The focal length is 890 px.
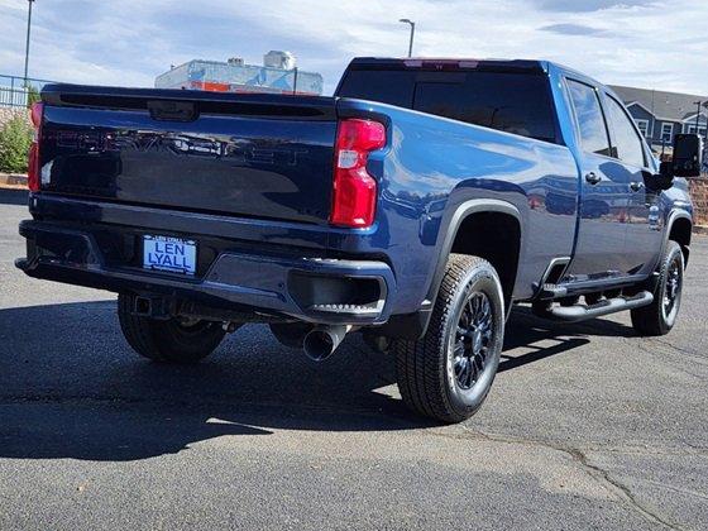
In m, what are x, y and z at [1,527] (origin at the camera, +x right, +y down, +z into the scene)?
(-1.24, 0.92, 3.15)

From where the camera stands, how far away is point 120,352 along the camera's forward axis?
19.2 ft

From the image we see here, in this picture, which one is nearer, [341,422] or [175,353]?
[341,422]

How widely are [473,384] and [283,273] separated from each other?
1573 mm

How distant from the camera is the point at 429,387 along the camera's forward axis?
454 centimetres

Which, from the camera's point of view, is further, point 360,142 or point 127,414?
point 127,414

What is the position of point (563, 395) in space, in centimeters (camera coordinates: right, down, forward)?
(134, 83, 567)

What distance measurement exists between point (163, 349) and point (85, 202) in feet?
4.52

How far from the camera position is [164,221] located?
4.16m

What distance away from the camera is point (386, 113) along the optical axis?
3.88 metres

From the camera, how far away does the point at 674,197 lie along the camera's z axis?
7.84 m

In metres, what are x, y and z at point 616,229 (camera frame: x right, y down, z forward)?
(1.94, -0.27, 6.54)

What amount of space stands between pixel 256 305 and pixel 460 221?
1.18 meters

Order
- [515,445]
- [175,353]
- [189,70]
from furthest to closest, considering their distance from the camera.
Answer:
[189,70]
[175,353]
[515,445]

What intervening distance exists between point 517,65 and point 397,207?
2.45 metres

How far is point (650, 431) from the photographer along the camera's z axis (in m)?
4.99

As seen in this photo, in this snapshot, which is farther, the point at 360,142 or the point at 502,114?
the point at 502,114

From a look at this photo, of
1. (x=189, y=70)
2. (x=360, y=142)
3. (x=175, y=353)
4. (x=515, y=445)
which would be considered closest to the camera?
(x=360, y=142)

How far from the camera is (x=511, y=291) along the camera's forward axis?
5291 mm

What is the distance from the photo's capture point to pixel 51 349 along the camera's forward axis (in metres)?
5.73

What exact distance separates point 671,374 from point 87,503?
458cm

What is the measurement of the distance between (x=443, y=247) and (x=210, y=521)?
1.75 metres

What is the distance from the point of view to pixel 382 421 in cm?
476
